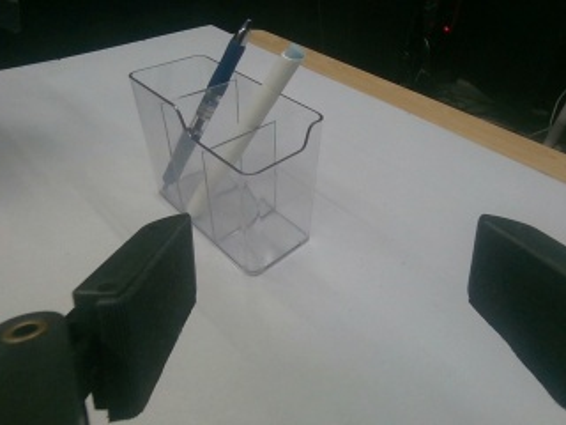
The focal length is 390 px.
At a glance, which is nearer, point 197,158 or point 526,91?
point 197,158

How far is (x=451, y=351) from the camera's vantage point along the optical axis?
22.7 centimetres

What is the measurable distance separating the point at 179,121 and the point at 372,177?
0.632ft

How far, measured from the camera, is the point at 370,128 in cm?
42.3

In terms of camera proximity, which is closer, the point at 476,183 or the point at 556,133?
the point at 476,183

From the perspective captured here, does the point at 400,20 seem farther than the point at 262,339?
Yes

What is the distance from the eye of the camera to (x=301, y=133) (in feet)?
0.796

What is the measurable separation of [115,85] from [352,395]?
44.5 cm

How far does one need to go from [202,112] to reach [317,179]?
0.126 m

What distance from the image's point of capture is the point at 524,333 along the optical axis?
0.248ft

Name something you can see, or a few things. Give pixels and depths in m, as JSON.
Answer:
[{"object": "holder", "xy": [225, 167], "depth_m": 0.212}]

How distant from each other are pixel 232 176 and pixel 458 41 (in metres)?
2.195

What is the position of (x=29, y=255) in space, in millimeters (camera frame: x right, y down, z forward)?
(-178, 30, 271)

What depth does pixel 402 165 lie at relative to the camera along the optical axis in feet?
1.220

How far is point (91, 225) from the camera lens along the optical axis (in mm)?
295

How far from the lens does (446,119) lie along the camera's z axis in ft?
1.584

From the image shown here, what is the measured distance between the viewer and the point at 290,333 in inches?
9.17

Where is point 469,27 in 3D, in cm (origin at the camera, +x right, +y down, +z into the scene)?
(93.5, -92.6, 189.3)
